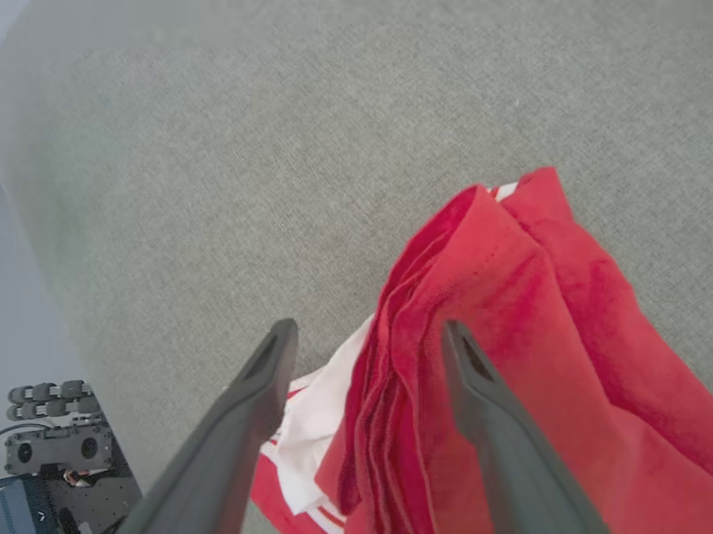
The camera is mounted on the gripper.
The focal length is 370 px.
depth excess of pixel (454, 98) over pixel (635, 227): 0.04 m
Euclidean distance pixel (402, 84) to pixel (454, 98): 0.03 m
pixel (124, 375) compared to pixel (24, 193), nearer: Pixel (124, 375)
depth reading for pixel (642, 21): 0.18 m
